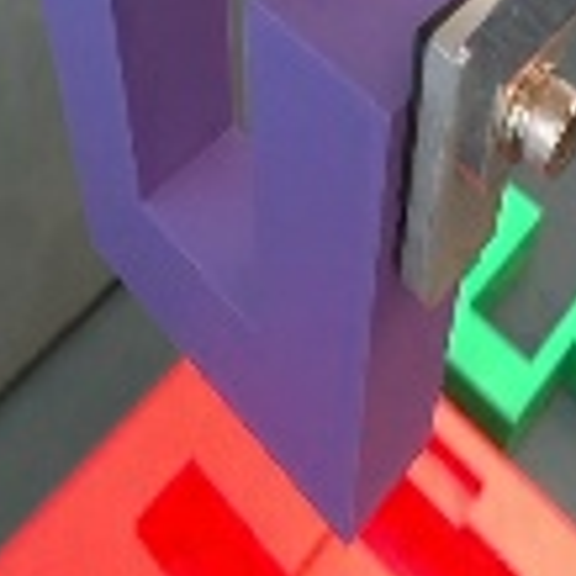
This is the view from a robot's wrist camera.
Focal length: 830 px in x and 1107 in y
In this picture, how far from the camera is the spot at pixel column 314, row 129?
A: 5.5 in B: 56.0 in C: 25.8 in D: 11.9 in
A
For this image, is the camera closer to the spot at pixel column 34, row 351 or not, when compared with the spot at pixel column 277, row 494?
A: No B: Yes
A
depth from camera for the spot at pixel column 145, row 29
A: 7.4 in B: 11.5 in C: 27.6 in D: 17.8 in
A
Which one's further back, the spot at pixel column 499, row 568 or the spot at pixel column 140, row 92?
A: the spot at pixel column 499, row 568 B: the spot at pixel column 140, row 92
A
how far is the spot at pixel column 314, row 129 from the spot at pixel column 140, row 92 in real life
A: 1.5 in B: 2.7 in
B
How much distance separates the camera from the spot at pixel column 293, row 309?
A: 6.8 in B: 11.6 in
A
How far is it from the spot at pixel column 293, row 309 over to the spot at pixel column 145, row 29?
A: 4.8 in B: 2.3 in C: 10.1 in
B
